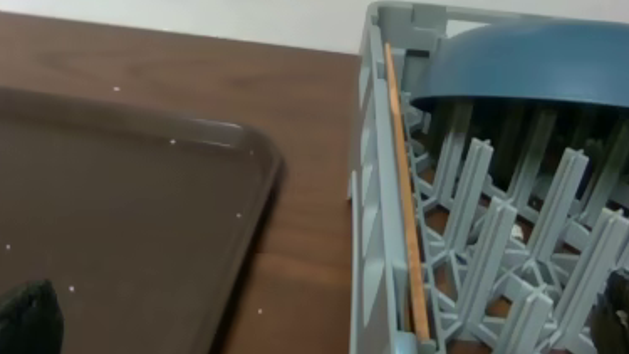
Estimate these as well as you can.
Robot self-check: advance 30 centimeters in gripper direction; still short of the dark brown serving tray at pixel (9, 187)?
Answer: no
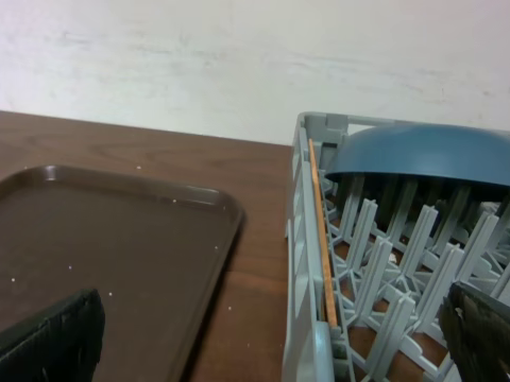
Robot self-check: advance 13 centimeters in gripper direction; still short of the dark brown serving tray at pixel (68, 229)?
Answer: yes
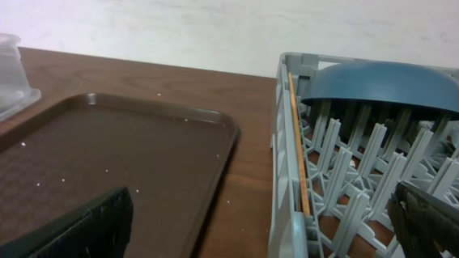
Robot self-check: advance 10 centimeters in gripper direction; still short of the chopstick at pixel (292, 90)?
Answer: yes
